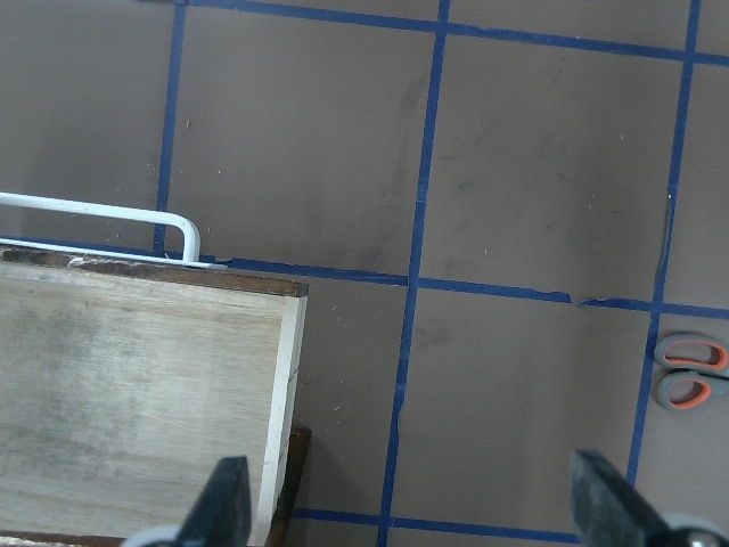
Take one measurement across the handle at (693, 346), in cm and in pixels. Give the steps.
Physical size ≈ 3.3 cm
Edge pixels: (690, 368), (695, 334)
Size in the image = sqrt((695 - 690)^2 + (368 - 334)^2) = 34 px
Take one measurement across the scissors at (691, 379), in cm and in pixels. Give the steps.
Physical size ≈ 7.4 cm
Edge pixels: (691, 333), (691, 408)
Size in the image = 408 - 333 = 75 px
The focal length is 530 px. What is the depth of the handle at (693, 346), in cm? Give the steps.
Depth = focal length * physical size / size in the image = 530 * 3.3 / 34 = 51.4 cm
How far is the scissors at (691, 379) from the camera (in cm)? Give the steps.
Depth = focal length * physical size / size in the image = 530 * 7.4 / 75 = 52.3 cm
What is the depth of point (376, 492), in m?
0.522
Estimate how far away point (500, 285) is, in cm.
50.9
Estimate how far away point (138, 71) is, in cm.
49.2
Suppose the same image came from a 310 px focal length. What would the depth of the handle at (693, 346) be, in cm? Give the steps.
Depth = focal length * physical size / size in the image = 310 * 3.3 / 34 = 30.1 cm
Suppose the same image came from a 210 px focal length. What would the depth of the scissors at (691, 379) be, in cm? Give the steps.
Depth = focal length * physical size / size in the image = 210 * 7.4 / 75 = 20.7 cm
